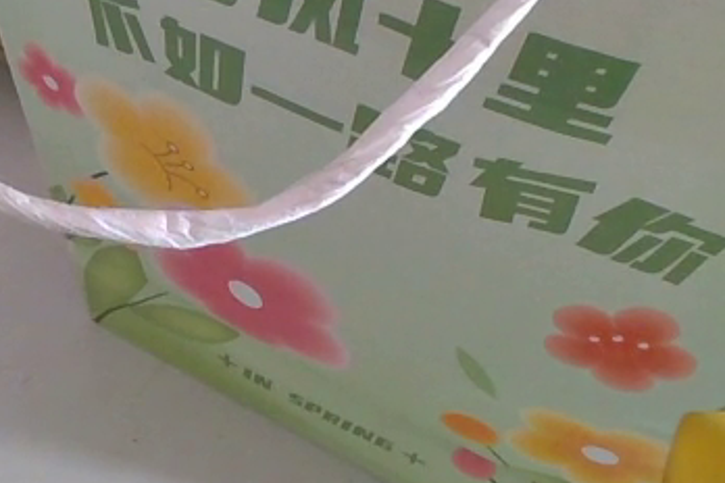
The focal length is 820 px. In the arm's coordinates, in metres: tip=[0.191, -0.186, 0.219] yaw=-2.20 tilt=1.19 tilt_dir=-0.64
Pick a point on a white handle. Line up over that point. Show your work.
White handle: at (146, 227)
Where the gripper would land: below the picture
Error right in the picture ≈ -0.013 m
Error up in the picture ≈ 0.020 m
Picture right, in the arm's axes = (cos(yaw), sin(yaw)) = (cos(-2.20), sin(-2.20)) = (-0.589, -0.808)
Picture up, in the arm's axes = (-sin(yaw), cos(yaw)) = (0.808, -0.589)
Move = error right × picture right + error up × picture up = -0.013 × (-0.589, -0.808) + 0.020 × (0.808, -0.589) = (0.024, -0.001) m
New position = tip + move = (0.191, -0.186) + (0.024, -0.001) = (0.215, -0.187) m
Distance to move = √(0.024² + (-0.001)²) = 0.024 m
Already lined up (within 0.02 m)? 0.024 ≥ 0.02, so no
